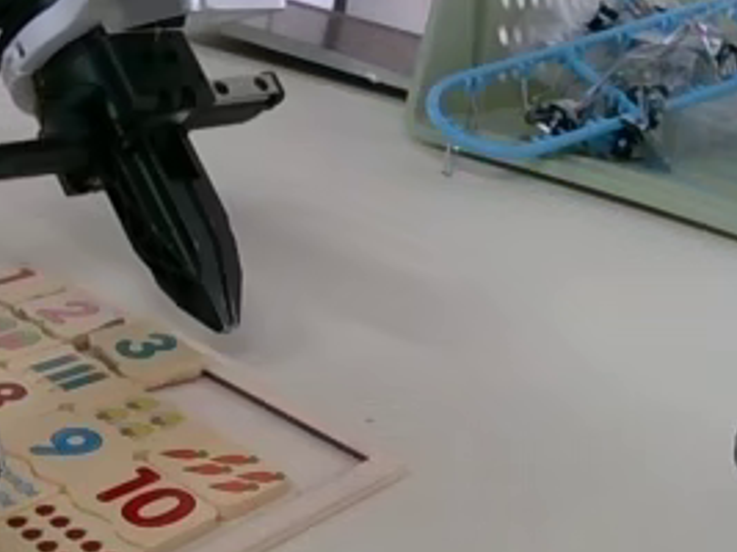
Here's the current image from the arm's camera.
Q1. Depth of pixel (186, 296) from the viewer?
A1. Roughly 39.5 centimetres.

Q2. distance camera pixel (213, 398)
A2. Looks like 34.7 centimetres.

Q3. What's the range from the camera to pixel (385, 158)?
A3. The depth is 64.4 centimetres.

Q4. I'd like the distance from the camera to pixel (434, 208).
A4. Pixel (434, 208) sits about 56.4 centimetres away.

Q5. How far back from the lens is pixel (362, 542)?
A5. I'd say 28.6 centimetres.

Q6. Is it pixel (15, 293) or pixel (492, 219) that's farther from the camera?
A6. The farther one is pixel (492, 219).

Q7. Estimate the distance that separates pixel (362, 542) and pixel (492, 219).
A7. That's roughly 29.7 centimetres.

